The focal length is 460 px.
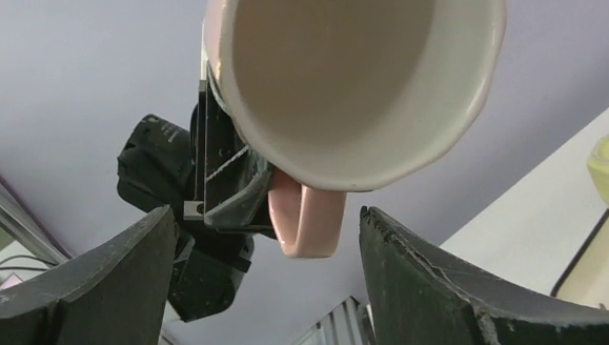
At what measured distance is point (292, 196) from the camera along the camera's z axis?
0.514 feet

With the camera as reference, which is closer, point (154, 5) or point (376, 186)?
point (376, 186)

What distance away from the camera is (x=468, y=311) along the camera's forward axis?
6.9 cm

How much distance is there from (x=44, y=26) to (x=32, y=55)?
4.7cm

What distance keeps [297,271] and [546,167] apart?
405 mm

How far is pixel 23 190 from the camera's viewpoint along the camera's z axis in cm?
70.1

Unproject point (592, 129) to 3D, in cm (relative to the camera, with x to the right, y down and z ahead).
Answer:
(38.3, -5.7, 63.3)

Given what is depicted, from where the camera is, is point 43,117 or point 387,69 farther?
point 43,117

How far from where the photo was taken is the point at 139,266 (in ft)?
0.34

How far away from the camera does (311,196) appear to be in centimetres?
14.2

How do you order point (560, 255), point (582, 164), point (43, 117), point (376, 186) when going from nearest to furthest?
point (376, 186) < point (560, 255) < point (582, 164) < point (43, 117)

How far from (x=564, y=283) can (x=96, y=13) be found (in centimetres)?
66.7

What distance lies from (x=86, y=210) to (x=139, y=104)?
203 millimetres

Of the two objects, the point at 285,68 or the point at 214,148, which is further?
the point at 214,148

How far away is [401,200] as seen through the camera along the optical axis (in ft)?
2.43

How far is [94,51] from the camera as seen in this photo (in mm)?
639

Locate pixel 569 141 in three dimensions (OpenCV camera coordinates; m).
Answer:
(0.364, -0.043, 0.653)

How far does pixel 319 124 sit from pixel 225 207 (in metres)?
0.09

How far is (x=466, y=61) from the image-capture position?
0.424ft

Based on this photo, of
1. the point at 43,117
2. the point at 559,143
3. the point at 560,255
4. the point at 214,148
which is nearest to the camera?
the point at 214,148

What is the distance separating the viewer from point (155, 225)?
120 mm

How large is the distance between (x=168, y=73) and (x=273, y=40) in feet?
1.82

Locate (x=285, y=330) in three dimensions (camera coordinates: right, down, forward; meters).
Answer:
(-0.035, 0.280, 0.807)
